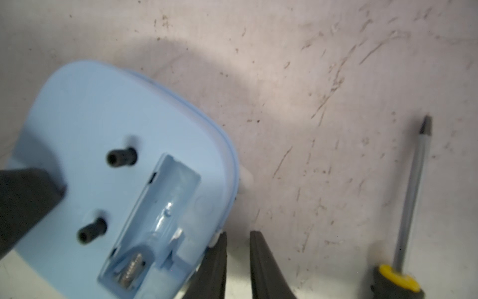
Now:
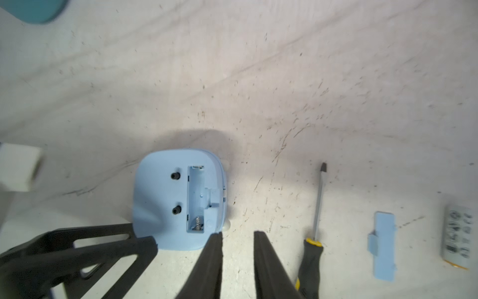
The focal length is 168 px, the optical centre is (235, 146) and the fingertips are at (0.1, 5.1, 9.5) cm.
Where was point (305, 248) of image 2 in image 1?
[376, 286]
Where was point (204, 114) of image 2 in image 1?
[167, 23]
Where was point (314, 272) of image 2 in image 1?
out of view
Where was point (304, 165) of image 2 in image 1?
[380, 123]
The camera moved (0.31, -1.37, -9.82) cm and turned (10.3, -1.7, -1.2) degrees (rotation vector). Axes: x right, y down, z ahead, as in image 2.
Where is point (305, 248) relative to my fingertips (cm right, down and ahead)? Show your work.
Match in image 1: (376, 286)
Lens distortion: small
Without the rotation = (376, 286) rotated by (-10.3, 1.7, 1.2) degrees = (411, 357)
Shift in y = 357 - 248 = 109 px
Pixels from centre = 357 - 146 = 211 px
Depth = (focal length * move down - pixels from centre * move ahead) / shift = (168 * (-1.37) - 211 * (-9.82)) / 109 = (-230.16 - (-2072.02)) / 109 = 1841.86 / 109 = 16.9 cm
Right of the camera ~ 7.0 cm
Down from the camera ~ 9.7 cm
Offset = (right, down, depth) - fingertips = (7.0, 9.7, 16.9) - (0.1, 5.1, 9.5) = (6.9, 4.6, 7.4) cm
Between the fingers? no
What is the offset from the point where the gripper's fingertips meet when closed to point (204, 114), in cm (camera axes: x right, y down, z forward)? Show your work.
Match in image 1: (167, 23)
Lens distortion: small
Without the rotation = (167, 23) rotated by (-10.3, 1.7, 1.2) degrees = (181, 64)
Shift in y = 64 - 114 = -50 px
Pixels from centre = 64 - 146 = -82 px
Depth = (focal length * move down - pixels from centre * move ahead) / shift = (168 * (-1.37) - (-82) * (-9.82)) / (-50) = (-230.16 - 805.24) / (-50) = -1035.4 / (-50) = 20.7 cm
Right of the camera ~ -3.9 cm
Down from the camera ~ -3.6 cm
Offset = (right, down, depth) - fingertips = (-3.9, -3.6, 20.7) - (0.1, 5.1, 9.5) = (-4.0, -8.7, 11.2) cm
Between the fingers? no
